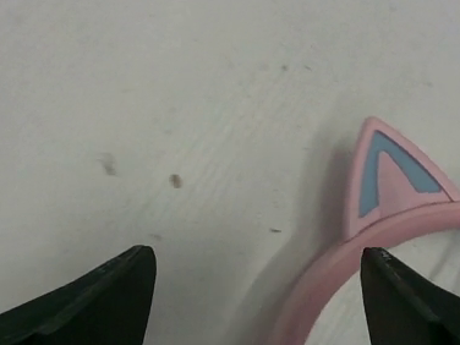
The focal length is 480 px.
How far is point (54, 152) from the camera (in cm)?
18.2
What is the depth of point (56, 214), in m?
0.181
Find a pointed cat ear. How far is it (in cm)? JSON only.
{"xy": [395, 179], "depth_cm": 19.8}
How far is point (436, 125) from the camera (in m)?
0.231
